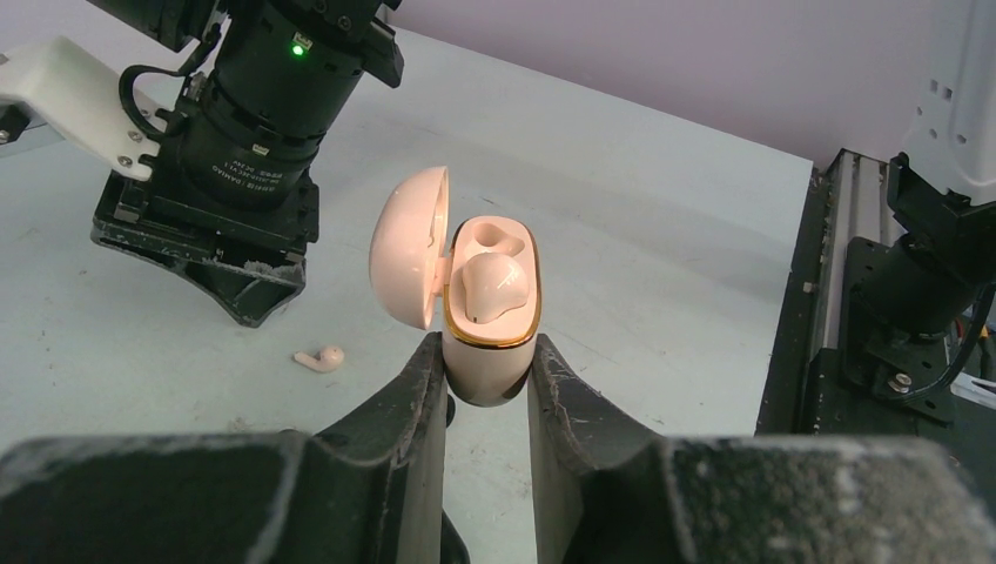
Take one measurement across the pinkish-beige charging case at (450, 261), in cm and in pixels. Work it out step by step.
Real size ≈ 4.9 cm
Opposite edges: (392, 192), (531, 359)
Size in the image = √((531 - 392)² + (359 - 192)²) = 217 px
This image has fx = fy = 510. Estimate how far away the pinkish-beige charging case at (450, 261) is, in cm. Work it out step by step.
Depth = focal length × real size / size in the image = 510 × 4.9 / 217 = 11.5 cm
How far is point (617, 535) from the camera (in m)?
0.054
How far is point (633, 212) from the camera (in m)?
0.489
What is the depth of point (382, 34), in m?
0.217
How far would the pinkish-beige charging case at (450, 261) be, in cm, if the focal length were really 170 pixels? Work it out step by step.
Depth = focal length × real size / size in the image = 170 × 4.9 / 217 = 3.8 cm
